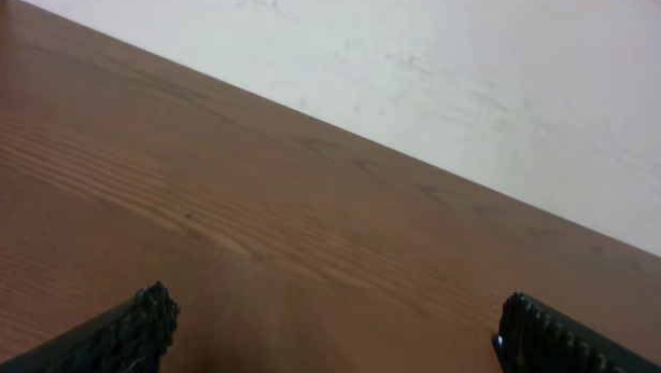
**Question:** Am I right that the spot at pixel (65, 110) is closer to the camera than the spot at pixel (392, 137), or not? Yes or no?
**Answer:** yes

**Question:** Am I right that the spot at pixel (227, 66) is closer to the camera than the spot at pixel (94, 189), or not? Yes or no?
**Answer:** no

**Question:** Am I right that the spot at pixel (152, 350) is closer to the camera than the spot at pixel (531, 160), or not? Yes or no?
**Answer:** yes

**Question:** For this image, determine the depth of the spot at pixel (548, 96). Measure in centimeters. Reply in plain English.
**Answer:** It's 55.0 centimeters away.

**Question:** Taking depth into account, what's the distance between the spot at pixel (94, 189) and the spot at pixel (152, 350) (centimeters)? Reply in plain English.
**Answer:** Estimated: 26.8 centimeters.

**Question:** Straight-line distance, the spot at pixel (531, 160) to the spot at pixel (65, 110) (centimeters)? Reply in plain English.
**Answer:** That's roughly 67.6 centimeters.

